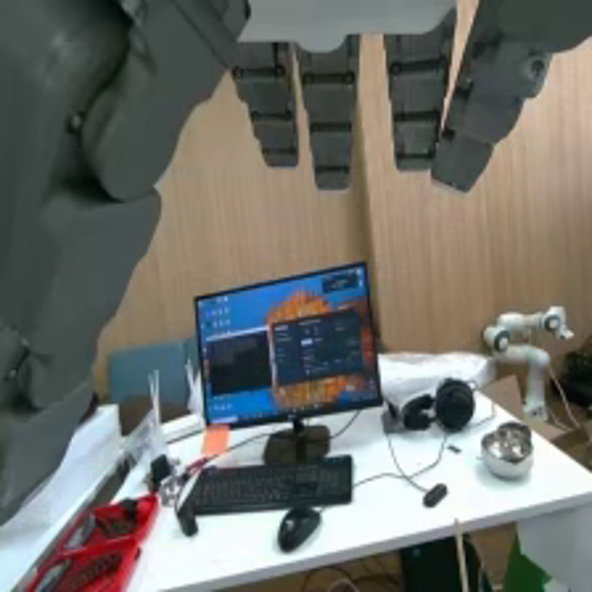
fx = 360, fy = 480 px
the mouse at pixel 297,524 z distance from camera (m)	0.770
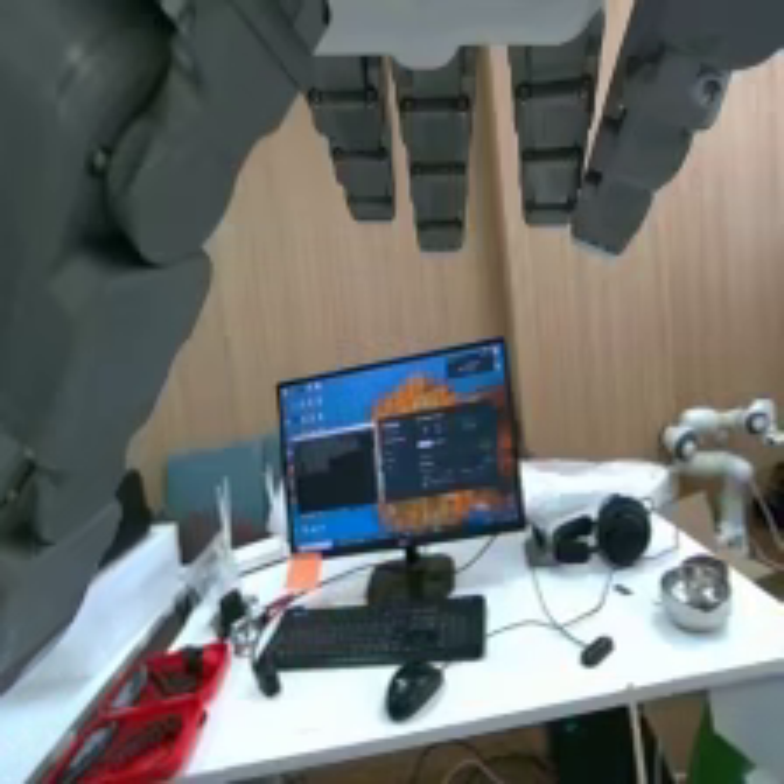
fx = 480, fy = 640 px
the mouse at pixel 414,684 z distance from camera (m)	0.768
